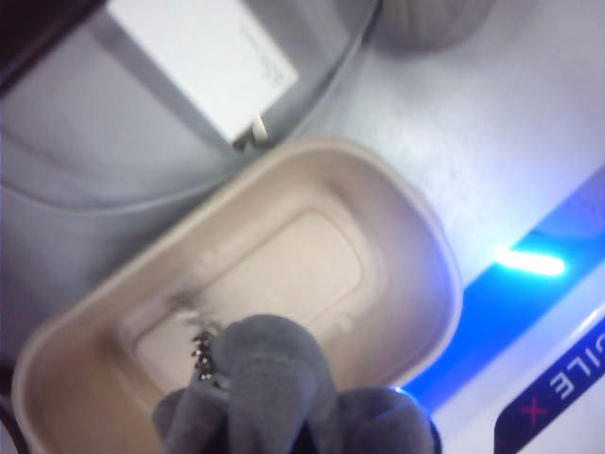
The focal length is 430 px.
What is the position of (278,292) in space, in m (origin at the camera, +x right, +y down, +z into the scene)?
(-0.017, 0.034, 0.225)

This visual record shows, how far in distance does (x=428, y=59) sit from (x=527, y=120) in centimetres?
6.3

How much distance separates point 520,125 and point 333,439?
0.647 ft

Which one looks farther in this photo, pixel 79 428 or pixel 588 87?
pixel 588 87

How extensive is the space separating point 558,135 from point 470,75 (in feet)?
0.195

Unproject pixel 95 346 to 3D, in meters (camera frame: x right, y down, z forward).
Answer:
(-0.104, 0.058, 0.210)

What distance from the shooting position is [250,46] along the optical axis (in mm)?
176

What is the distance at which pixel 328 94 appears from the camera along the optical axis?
0.215m

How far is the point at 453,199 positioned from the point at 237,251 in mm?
118

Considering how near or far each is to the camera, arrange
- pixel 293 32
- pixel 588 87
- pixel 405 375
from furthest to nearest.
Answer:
pixel 588 87 > pixel 293 32 > pixel 405 375

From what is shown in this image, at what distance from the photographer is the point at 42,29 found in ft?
0.602

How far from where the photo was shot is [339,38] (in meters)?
0.213

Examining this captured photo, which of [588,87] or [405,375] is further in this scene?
[588,87]

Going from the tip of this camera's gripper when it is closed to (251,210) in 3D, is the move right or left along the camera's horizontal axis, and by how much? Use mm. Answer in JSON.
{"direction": "left", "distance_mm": 20}

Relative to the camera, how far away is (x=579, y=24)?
225 millimetres

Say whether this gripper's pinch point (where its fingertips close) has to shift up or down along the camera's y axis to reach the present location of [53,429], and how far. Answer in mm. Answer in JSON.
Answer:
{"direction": "down", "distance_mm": 48}

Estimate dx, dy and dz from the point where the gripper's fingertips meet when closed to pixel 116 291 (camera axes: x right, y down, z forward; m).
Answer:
(-0.070, -0.012, 0.082)

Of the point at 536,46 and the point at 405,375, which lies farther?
the point at 536,46

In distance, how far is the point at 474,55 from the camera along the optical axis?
22.2 centimetres

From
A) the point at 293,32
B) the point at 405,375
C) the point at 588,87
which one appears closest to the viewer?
the point at 405,375

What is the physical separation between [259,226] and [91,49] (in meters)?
0.114

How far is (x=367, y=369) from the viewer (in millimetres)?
203

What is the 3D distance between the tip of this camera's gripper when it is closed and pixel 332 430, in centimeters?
1.8

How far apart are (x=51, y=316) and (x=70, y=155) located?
8.1 cm

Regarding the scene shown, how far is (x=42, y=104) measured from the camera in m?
0.202

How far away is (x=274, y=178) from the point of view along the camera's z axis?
0.193m

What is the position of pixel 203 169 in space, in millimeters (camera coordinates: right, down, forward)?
(-53, -29, 215)
